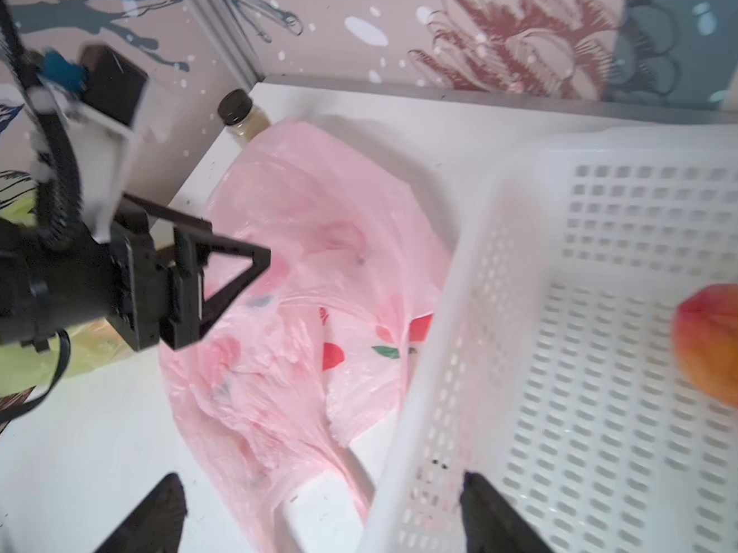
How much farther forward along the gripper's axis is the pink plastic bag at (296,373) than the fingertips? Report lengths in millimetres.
229 mm

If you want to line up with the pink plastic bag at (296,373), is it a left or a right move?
left

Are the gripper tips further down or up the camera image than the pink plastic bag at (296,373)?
down

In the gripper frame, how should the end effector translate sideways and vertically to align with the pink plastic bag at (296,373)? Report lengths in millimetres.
24 mm to the left / 156 mm down

